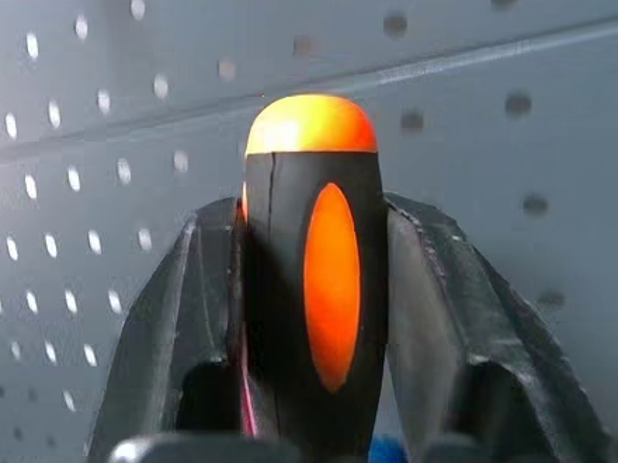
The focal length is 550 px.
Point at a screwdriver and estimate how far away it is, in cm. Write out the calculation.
Position in the image: (313, 264)
Endpoints: (312, 456), (316, 96)
Apparent size = √((316 − 312)² + (456 − 96)²) = 360 px
Real size ≈ 5.7 cm
Depth = focal length × real size / apparent size = 550 × 5.7 / 360 = 8.7 cm
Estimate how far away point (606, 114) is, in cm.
12.1
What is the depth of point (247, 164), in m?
0.092
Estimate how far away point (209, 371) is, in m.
0.063
